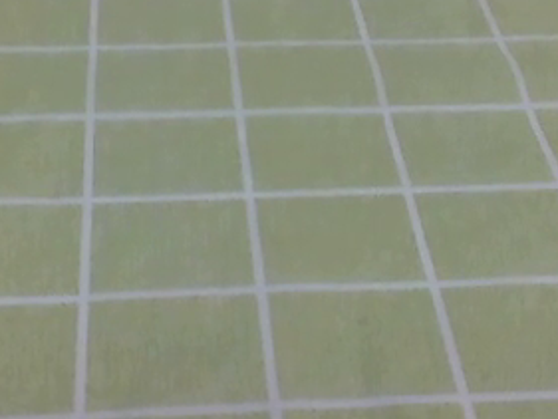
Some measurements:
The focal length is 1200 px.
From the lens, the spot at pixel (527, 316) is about 13.0 in away.
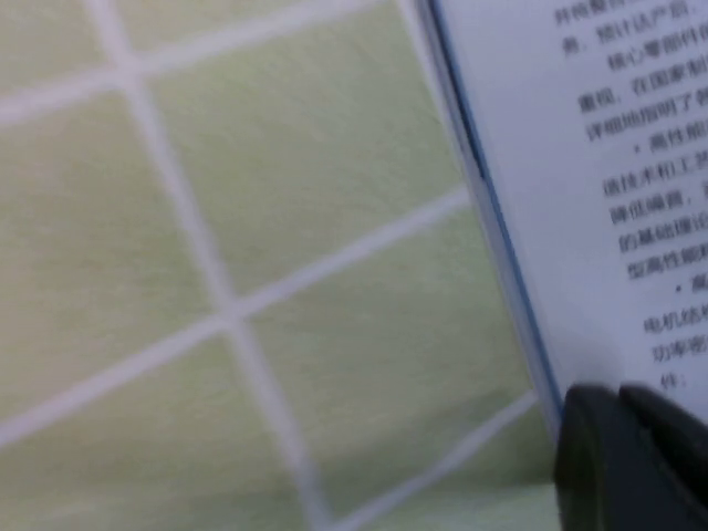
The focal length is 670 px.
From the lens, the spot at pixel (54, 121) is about 4.3 in away.
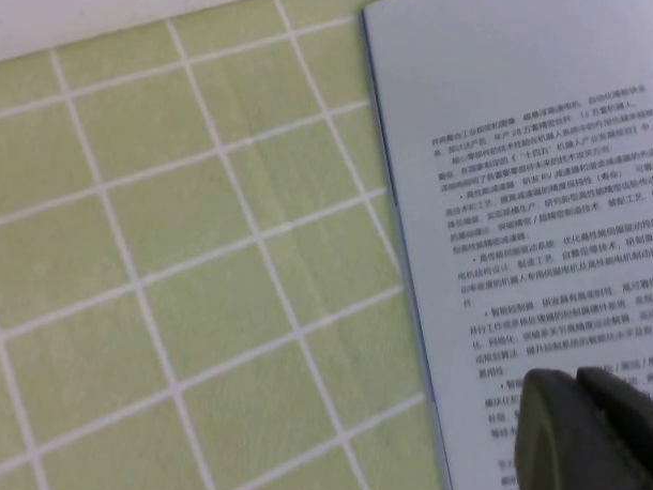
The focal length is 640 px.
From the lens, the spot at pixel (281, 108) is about 11.7 in away.
